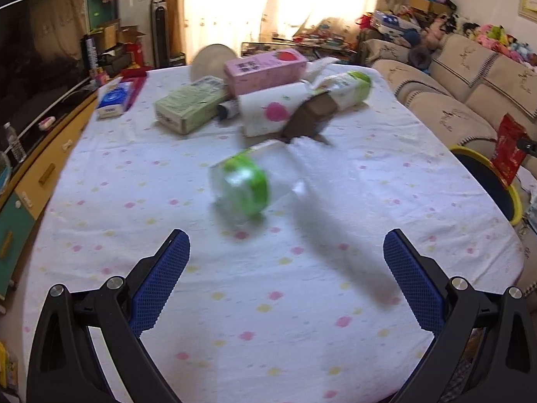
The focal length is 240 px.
**Question:** Exceeds 4 cm in width: the white roll? (Y/N)
**Answer:** Y

**Question:** For the pink box and the white roll, which is farther from the camera?
**Answer:** The pink box is farther.

